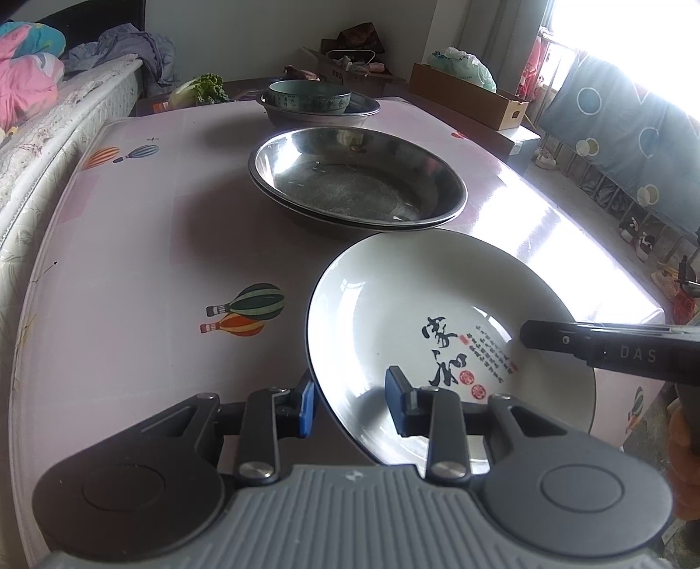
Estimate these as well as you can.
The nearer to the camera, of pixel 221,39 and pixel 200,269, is pixel 200,269.
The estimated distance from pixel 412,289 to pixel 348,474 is 6.5 inches.
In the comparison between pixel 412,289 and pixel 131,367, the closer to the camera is pixel 131,367.
